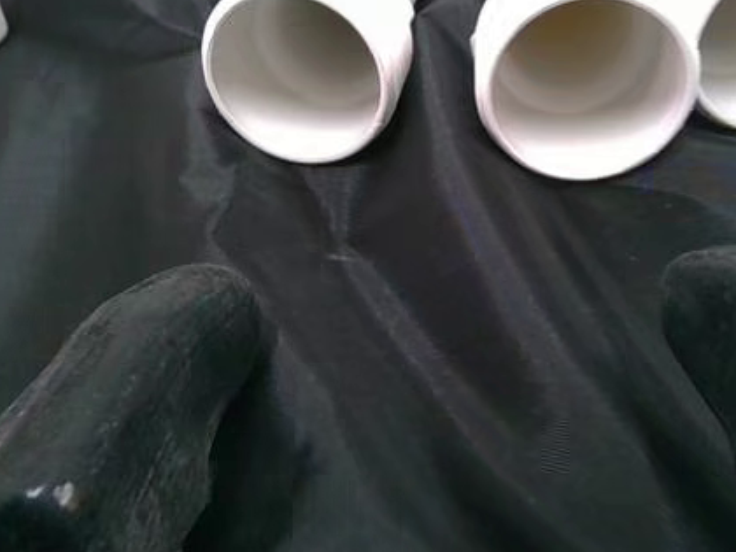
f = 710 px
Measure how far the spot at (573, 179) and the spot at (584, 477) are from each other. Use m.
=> The spot at (573, 179) and the spot at (584, 477) are 0.080 metres apart.
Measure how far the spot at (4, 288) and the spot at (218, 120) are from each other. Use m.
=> The spot at (4, 288) and the spot at (218, 120) are 0.072 metres apart.
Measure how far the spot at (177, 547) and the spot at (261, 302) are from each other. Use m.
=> The spot at (177, 547) and the spot at (261, 302) are 0.064 metres apart.
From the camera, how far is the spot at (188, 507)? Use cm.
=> The spot at (188, 507) appears at a camera distance of 8.0 centimetres.
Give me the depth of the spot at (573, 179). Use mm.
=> From the lens, the spot at (573, 179) is about 158 millimetres away.
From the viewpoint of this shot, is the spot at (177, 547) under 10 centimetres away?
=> yes
